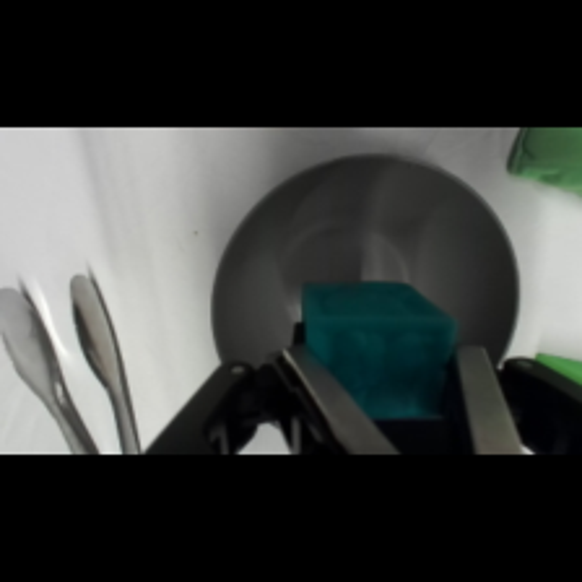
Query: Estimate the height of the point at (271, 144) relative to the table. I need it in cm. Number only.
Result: 0
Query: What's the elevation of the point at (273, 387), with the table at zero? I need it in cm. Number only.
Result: 14
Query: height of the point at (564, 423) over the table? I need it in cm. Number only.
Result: 15
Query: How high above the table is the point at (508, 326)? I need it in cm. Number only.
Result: 6
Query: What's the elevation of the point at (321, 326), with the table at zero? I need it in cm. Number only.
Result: 13
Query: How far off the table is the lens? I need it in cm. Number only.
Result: 23
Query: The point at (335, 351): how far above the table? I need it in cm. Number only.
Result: 13
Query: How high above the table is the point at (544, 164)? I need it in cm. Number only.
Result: 2
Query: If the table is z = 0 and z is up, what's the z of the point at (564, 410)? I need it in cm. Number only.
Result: 15
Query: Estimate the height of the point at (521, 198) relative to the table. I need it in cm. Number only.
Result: 0
